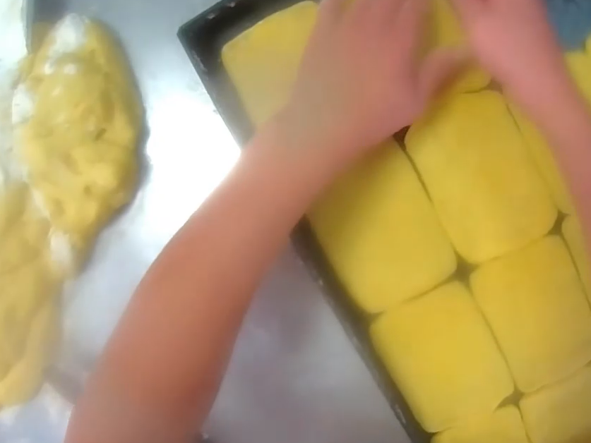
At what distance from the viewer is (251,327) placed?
0.416m

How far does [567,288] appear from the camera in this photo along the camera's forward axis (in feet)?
1.055

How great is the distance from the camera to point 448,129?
13.16 inches

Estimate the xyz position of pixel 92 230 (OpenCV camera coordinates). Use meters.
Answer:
(-0.199, 0.003, 0.394)

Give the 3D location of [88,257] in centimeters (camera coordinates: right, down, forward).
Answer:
(-21.4, 2.9, 40.9)

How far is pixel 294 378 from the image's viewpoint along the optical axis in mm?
406

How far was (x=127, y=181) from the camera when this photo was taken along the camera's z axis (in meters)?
0.386

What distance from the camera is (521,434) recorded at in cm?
34.1

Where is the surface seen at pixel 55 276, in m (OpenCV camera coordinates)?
(-0.252, 0.047, 0.402)

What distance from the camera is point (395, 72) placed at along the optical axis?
0.274 meters

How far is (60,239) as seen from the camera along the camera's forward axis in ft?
1.266

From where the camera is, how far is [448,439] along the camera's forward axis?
356 mm
